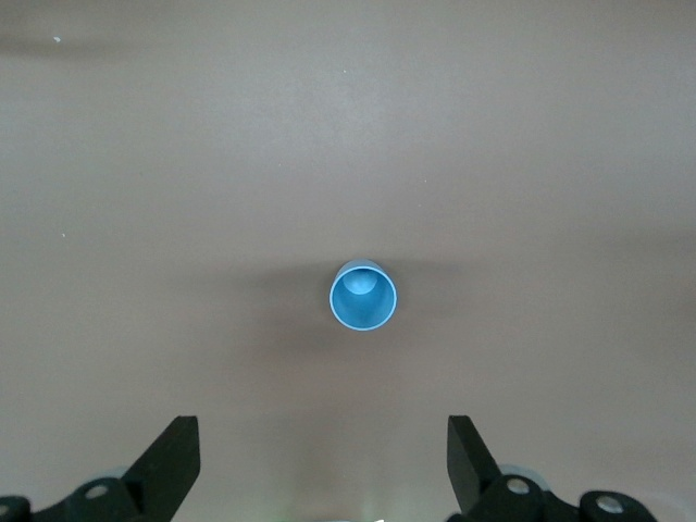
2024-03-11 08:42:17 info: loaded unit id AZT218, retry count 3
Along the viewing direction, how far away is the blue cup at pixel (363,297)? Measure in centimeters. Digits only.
58.3
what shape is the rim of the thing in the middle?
its rim is round, pretty much a circle.
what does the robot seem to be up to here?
it looks like the gripper is open above a blue cup, maybe about to pick it up.
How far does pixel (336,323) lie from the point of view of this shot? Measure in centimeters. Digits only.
61.1
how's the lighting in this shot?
it's soft and a bit dim, with faint shadows and some glare on the surface.
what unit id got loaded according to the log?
AZT218
